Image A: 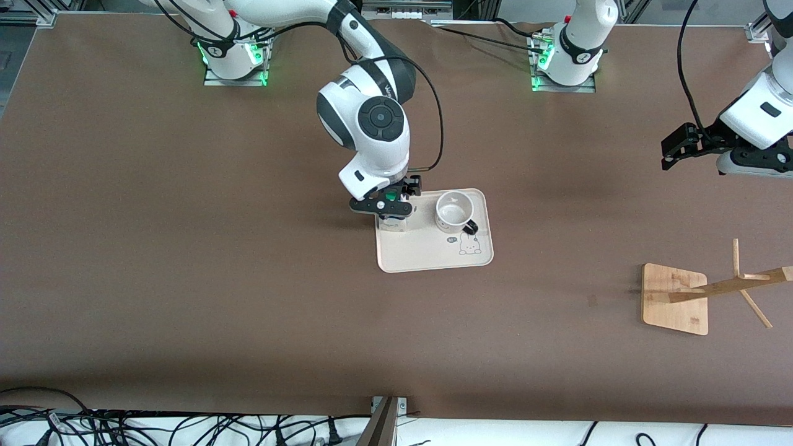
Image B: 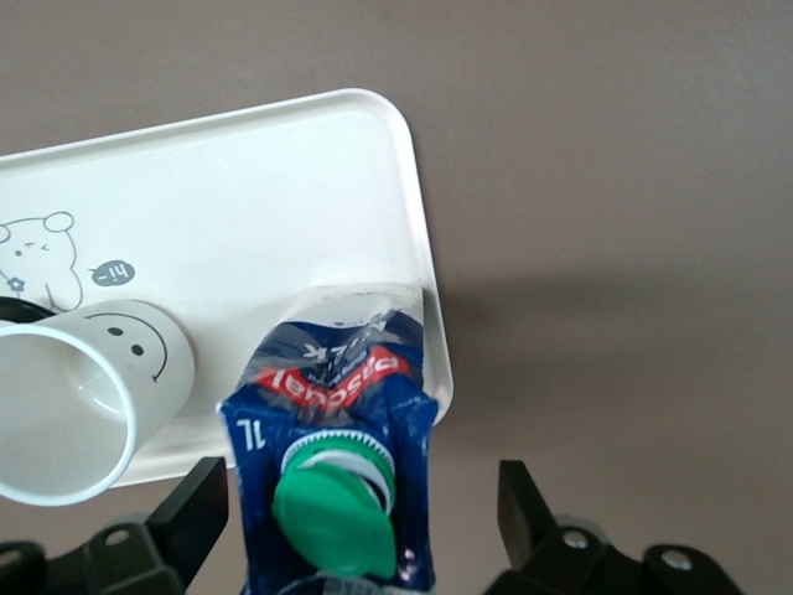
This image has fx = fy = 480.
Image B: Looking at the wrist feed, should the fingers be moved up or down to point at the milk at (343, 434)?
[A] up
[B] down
A
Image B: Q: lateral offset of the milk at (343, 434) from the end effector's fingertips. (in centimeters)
Left 0.5 cm.
